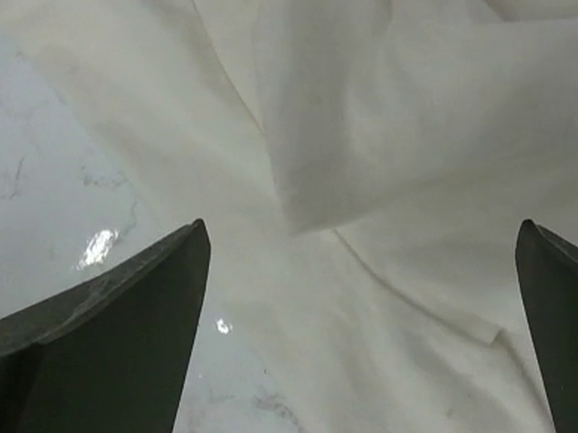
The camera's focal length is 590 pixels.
> my fingertips and the cloth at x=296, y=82, less than 150 millimeters apart? (yes/no)
Yes
